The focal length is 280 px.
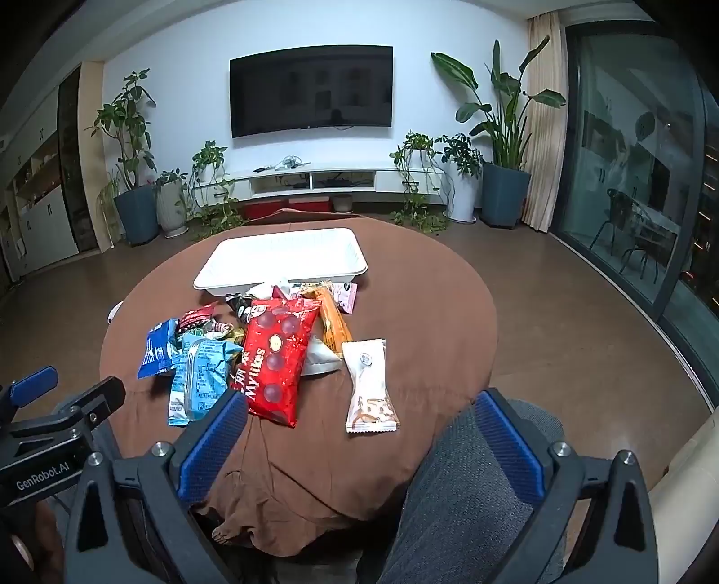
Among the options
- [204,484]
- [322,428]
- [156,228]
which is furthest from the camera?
[156,228]

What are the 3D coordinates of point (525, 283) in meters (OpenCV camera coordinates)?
(0.929, -0.155, 1.353)

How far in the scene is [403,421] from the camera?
0.621 feet

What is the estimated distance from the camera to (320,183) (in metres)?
1.977

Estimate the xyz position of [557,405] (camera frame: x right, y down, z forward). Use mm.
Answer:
(672, 323, 723)

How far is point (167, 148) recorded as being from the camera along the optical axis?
5.260ft

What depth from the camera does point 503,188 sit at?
1797 millimetres

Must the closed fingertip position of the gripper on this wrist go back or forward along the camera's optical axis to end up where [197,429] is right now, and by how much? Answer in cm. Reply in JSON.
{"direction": "back", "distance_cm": 5.8}

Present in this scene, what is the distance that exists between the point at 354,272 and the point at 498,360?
0.773 m

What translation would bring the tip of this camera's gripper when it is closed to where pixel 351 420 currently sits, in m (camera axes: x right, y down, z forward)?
(-0.008, 0.041, 0.055)

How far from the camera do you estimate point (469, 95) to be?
1.629 metres

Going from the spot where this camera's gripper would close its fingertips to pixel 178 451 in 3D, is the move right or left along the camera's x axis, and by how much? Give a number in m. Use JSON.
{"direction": "left", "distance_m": 0.054}

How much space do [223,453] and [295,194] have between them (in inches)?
84.14

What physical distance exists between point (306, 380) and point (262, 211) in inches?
83.53

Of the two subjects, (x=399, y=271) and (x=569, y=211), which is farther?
(x=569, y=211)

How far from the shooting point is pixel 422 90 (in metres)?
1.636

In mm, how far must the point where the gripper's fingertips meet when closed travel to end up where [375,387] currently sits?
77

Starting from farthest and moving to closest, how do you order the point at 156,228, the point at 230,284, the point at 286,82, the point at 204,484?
the point at 156,228 → the point at 286,82 → the point at 230,284 → the point at 204,484

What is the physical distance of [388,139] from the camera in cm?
189.2

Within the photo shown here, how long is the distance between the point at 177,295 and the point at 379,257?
1.213ft

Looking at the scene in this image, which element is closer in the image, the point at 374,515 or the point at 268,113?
the point at 374,515

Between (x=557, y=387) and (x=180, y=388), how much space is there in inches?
42.34

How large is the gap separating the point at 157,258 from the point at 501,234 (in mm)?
2679

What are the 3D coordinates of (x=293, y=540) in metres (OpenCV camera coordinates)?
(-0.045, 0.151, 0.130)

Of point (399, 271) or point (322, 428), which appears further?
point (399, 271)

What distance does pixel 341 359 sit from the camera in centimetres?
23.9

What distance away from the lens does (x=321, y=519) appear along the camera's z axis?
0.142 meters
